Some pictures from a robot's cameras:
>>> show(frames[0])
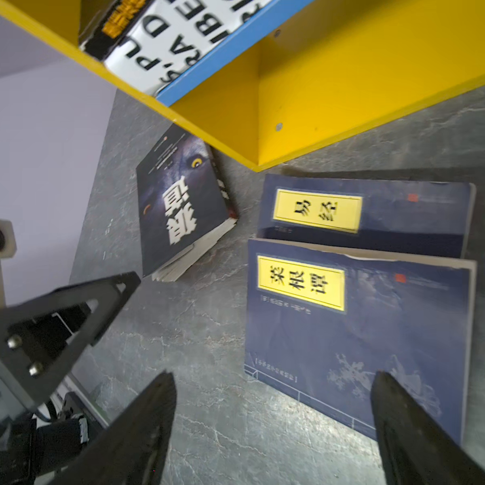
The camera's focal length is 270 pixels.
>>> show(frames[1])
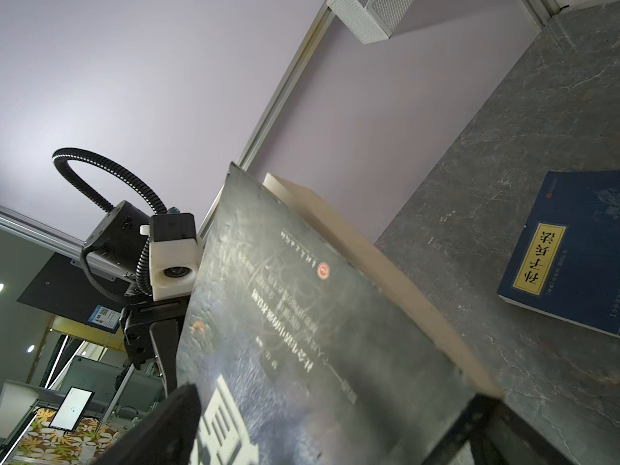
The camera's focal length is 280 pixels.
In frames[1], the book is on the right.
